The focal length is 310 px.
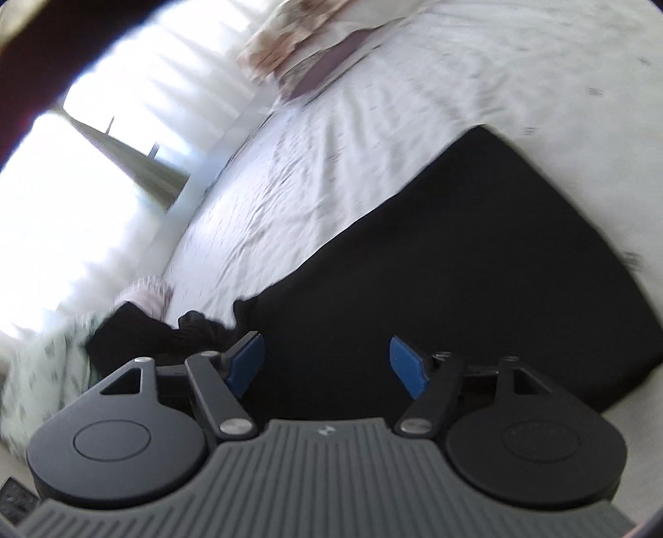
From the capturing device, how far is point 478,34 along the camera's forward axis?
36.3 cm

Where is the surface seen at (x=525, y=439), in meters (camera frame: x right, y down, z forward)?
(0.040, 0.036, 0.045)

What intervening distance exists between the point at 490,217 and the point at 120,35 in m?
1.783

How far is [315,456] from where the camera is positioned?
0.157 ft

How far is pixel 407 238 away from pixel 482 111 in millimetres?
172

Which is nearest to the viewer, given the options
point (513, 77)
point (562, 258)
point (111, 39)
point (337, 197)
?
point (562, 258)

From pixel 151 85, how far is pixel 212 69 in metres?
0.353

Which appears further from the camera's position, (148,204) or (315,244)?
(148,204)

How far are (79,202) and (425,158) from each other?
1.664 meters

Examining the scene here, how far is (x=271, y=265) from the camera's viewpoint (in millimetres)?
433

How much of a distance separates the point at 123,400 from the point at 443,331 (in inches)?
6.56

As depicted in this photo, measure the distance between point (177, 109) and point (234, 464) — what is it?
1703 millimetres

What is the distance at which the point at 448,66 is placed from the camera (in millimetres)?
375

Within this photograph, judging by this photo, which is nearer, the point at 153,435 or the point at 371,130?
the point at 153,435

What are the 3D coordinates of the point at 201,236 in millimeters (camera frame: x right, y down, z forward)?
(-466, -92, 1072)

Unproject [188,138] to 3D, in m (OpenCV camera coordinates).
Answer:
(-0.748, -0.659, 1.455)

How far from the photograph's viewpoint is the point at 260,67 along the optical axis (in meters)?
0.837

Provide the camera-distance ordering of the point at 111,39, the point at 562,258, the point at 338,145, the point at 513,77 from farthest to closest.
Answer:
1. the point at 111,39
2. the point at 338,145
3. the point at 513,77
4. the point at 562,258

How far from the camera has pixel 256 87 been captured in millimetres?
1294

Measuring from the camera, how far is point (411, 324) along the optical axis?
189 mm

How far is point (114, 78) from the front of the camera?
1.131m

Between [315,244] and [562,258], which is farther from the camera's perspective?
[315,244]

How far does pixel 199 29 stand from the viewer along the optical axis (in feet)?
3.436
